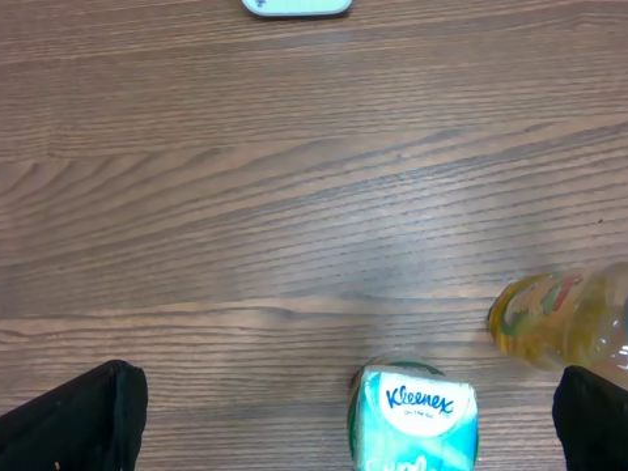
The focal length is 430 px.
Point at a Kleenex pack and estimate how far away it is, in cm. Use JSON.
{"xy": [415, 418], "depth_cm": 18.5}
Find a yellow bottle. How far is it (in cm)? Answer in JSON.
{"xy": [605, 315], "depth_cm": 16.8}
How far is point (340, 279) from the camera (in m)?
0.309
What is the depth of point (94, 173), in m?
0.331
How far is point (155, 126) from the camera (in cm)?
33.6
